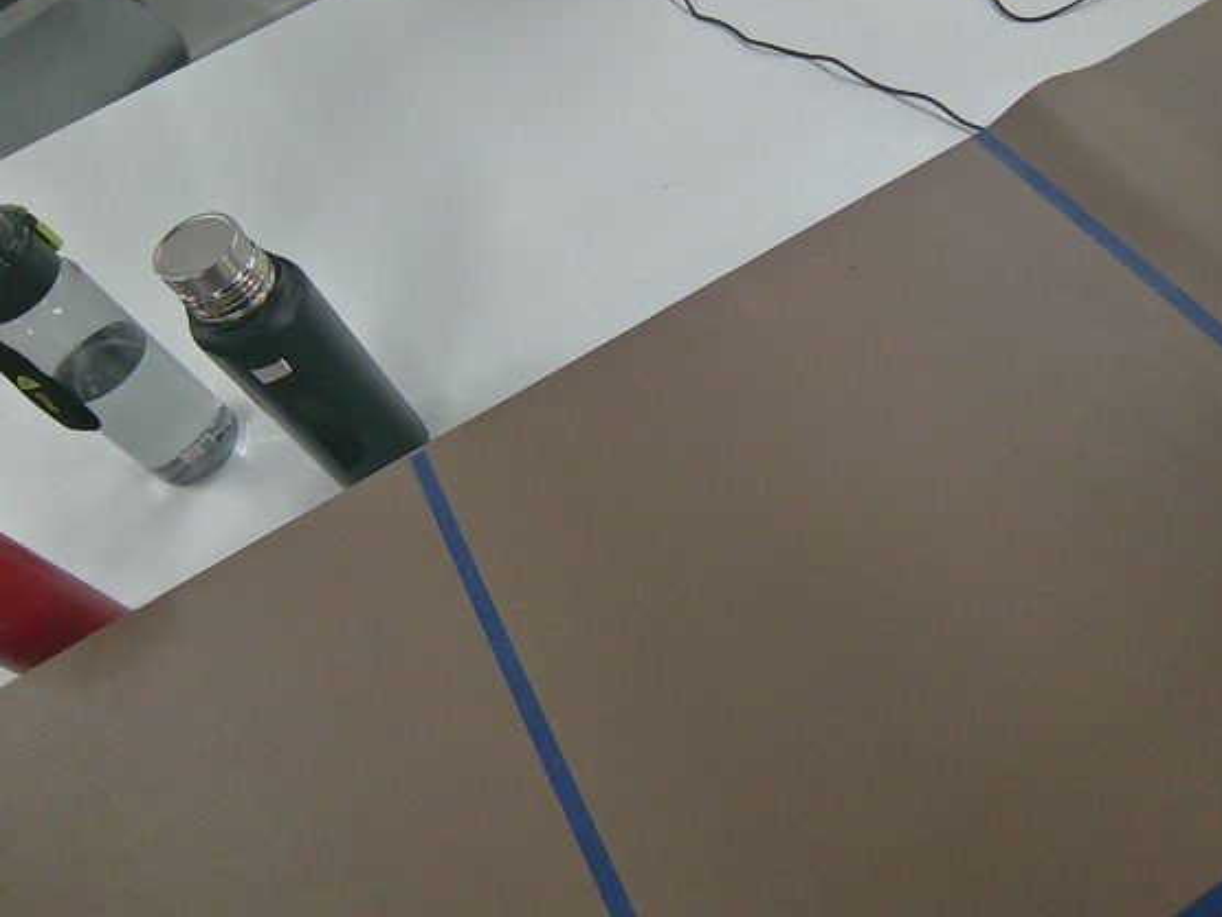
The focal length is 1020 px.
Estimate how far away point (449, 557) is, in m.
0.554
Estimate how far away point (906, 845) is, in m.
0.433
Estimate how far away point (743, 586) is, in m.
0.512
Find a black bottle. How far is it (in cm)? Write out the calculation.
Location: (260, 317)
Edge pixels: (244, 389), (328, 305)
Size in pixels = sqrt((328 - 244)**2 + (389 - 305)**2) = 119 px
True size ~ 6.7 cm
Depth = focal length * true size / size in pixels = 1020 * 6.7 / 119 = 57.4 cm
